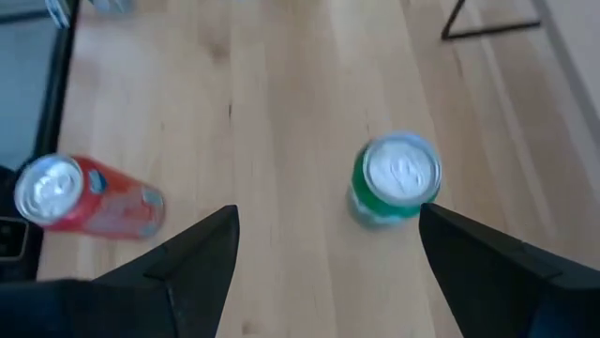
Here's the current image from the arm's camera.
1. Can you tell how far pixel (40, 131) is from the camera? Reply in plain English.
Along the camera's viewing axis, pixel (40, 131) is 39.8 cm out.
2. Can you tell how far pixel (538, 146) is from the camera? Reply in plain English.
Along the camera's viewing axis, pixel (538, 146) is 33.7 cm out.
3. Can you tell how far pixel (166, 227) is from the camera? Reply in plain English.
Along the camera's viewing axis, pixel (166, 227) is 34.5 cm out.
